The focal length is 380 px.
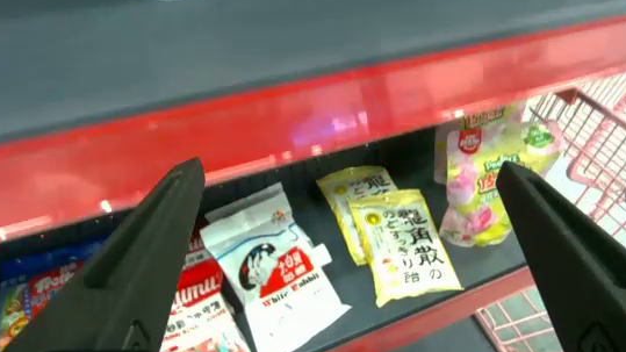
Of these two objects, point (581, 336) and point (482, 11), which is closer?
point (581, 336)

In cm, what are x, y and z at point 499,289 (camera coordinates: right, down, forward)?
(29.5, 18.0, 58.3)

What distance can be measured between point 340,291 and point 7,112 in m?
0.46

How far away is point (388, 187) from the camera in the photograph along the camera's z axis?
26.45 inches

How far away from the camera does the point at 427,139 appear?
719 millimetres

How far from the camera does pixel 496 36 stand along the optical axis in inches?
8.99

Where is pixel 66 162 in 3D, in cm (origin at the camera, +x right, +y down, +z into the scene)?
(-11.2, -0.6, 17.6)

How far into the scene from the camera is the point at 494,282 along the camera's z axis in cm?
57.2

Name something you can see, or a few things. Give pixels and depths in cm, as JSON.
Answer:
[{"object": "snack bags", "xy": [402, 242], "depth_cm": 58.3}]

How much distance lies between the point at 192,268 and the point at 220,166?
1.268 ft

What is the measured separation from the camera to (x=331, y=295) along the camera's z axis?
531mm

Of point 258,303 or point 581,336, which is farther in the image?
point 258,303

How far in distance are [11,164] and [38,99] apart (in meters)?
0.04

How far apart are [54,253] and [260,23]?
1.663ft

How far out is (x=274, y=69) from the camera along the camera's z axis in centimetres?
20.5

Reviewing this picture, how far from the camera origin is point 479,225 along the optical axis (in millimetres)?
571

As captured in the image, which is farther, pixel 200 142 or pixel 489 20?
pixel 489 20

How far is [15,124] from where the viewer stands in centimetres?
17.8
